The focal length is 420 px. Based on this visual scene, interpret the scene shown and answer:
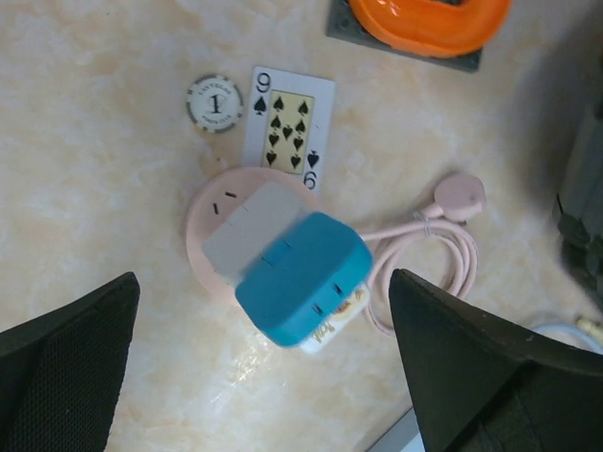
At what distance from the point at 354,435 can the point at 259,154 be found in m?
0.26

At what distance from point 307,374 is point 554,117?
31.1cm

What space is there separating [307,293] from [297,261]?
2.3 centimetres

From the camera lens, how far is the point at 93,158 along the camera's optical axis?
273 millimetres

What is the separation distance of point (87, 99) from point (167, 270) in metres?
0.13

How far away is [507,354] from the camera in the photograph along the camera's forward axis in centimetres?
8.2

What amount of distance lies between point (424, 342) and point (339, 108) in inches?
9.28

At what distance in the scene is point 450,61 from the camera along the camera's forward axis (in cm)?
33.6

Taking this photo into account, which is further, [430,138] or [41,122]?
[430,138]

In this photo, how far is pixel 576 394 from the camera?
0.07 metres

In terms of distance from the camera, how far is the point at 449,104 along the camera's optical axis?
34.9cm

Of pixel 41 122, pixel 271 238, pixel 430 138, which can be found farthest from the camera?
pixel 430 138

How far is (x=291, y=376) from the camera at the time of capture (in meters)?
0.35

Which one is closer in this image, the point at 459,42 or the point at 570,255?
the point at 459,42

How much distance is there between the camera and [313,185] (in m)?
0.32

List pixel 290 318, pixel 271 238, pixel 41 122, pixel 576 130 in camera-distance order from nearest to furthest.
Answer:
pixel 290 318
pixel 271 238
pixel 41 122
pixel 576 130

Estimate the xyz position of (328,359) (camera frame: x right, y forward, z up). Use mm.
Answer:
(22, 355, -113)

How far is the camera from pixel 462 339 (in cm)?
9.8

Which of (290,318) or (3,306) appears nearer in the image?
(290,318)

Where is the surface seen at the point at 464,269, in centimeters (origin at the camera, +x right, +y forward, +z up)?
(14.1, 37.5, -3.8)

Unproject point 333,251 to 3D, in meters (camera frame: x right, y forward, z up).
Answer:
(0.014, 0.196, -0.012)

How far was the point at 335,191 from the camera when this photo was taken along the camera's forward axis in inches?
13.03

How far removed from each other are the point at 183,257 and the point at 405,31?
227 mm
